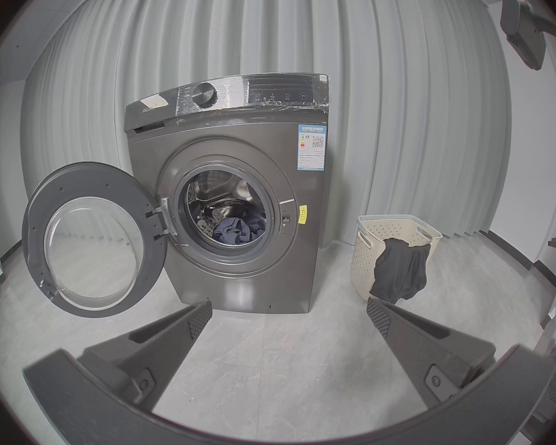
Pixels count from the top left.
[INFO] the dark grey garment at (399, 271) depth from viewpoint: 504 mm.
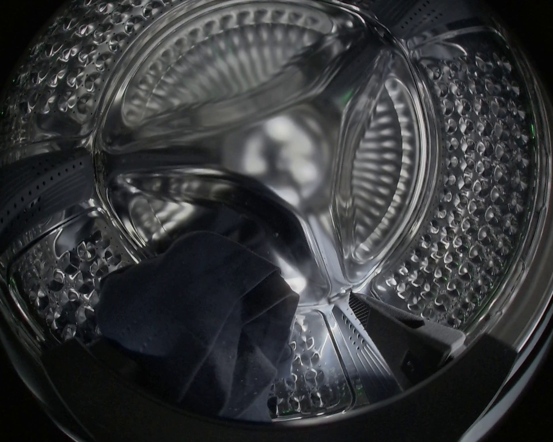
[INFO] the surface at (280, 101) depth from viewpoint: 113 mm.
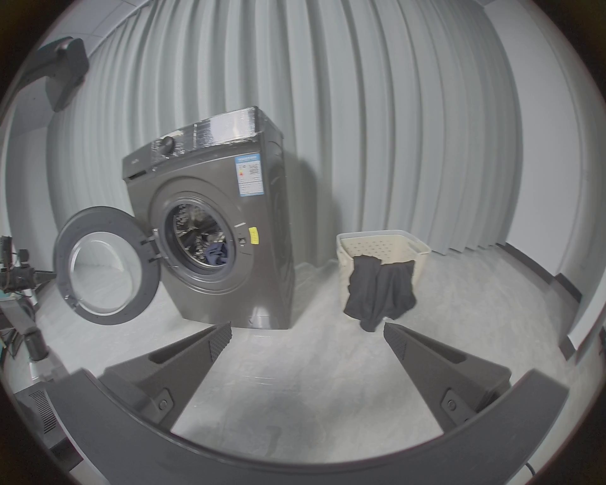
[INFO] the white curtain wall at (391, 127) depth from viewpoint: 748 mm.
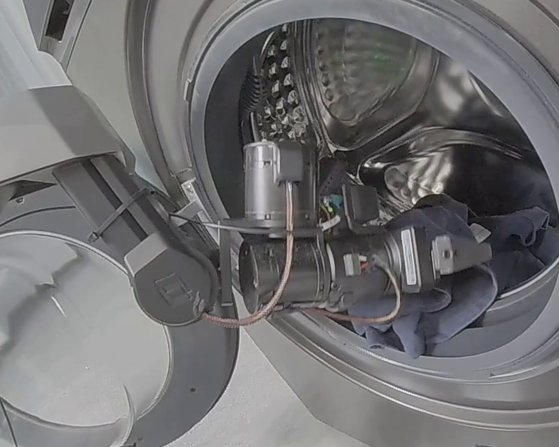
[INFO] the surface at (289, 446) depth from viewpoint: 623 mm.
